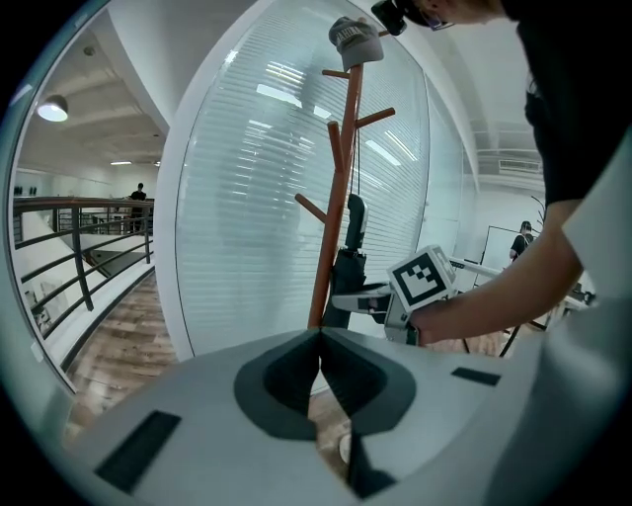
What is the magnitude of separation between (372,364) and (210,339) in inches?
18.98

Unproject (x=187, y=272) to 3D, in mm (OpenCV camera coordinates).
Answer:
(-307, 44, 288)

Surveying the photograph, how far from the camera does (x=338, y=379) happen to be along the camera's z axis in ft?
0.258

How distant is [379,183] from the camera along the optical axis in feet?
1.724

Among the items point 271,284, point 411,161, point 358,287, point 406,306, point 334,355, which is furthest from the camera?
point 411,161

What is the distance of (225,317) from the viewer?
35.9 centimetres

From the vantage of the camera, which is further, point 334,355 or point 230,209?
point 230,209

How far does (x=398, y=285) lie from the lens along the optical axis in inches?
7.03

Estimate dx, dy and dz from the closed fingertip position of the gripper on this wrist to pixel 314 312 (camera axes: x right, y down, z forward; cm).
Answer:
(-1.2, 8.0, 21.4)

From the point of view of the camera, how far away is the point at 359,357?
6.5cm

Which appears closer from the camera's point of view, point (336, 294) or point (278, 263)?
point (336, 294)

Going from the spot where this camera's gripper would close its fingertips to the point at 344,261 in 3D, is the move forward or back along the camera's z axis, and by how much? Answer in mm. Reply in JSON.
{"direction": "forward", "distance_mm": 170}

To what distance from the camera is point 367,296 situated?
0.748ft

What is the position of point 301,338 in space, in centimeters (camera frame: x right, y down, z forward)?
(-0.9, 5.3, 8.5)

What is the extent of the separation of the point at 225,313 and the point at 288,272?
0.214 metres

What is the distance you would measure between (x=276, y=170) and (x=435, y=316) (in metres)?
0.437

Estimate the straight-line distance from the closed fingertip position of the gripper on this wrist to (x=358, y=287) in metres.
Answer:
0.180

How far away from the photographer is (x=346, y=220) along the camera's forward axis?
1.602 feet

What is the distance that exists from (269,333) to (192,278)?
11.25 inches

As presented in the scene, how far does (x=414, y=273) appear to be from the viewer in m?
0.167

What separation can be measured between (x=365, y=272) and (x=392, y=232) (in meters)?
0.226

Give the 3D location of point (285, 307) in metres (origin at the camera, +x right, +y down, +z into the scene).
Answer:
(-0.096, 0.170, 0.449)

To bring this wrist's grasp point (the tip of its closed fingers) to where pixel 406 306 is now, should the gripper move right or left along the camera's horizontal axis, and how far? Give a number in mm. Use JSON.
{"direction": "right", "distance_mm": 108}

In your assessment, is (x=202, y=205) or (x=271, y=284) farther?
(x=271, y=284)

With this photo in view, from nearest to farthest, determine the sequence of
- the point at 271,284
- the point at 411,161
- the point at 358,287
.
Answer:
the point at 358,287 → the point at 271,284 → the point at 411,161

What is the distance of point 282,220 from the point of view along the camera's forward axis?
38.2cm

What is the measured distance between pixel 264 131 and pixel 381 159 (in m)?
0.445
